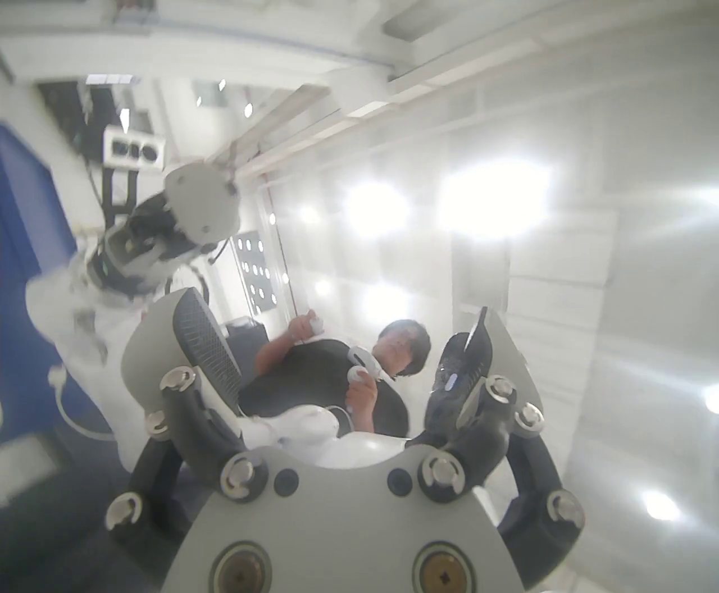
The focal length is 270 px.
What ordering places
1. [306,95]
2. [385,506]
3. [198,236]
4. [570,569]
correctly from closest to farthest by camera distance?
1. [385,506]
2. [198,236]
3. [570,569]
4. [306,95]

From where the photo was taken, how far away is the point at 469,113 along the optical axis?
14.812 ft

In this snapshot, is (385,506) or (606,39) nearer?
(385,506)

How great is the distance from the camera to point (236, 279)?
8.305 meters

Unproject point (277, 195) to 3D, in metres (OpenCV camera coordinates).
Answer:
(-2.350, -3.291, 8.702)

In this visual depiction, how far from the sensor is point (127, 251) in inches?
8.30

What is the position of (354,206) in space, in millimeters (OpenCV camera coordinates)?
(122, -2237, 6736)

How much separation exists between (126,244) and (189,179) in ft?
0.256

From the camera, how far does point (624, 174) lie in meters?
3.373

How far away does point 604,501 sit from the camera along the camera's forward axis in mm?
3640

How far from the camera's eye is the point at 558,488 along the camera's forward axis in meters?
0.072

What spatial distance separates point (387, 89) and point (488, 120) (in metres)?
1.843

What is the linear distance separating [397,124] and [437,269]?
3.124m

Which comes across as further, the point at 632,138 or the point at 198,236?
the point at 632,138

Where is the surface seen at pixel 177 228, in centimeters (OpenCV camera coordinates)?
(-13.2, -5.2, 20.1)

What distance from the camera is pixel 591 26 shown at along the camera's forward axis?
9.011 feet

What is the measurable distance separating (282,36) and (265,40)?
262 millimetres

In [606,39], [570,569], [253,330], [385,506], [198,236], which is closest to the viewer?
[385,506]

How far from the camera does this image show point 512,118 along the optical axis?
4.105m

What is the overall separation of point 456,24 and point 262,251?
23.300 feet

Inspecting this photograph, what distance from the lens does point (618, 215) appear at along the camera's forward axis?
3580 millimetres

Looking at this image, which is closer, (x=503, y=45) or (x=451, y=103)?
(x=503, y=45)

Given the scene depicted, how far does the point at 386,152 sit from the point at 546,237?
359.7 centimetres
